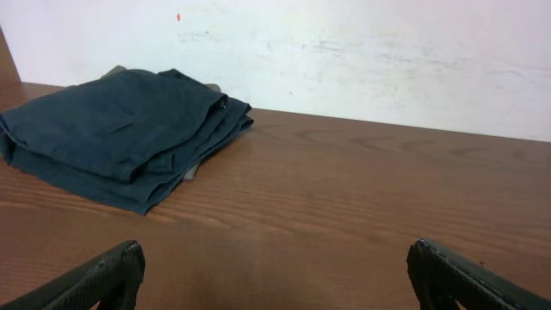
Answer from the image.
Is the gripper going to be short of the navy garment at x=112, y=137 even after moving 40cm in the direction it points? Answer: no
What lateral correction lines the TCP up with the navy garment (cm)? Roughly is fine. Answer: left 22
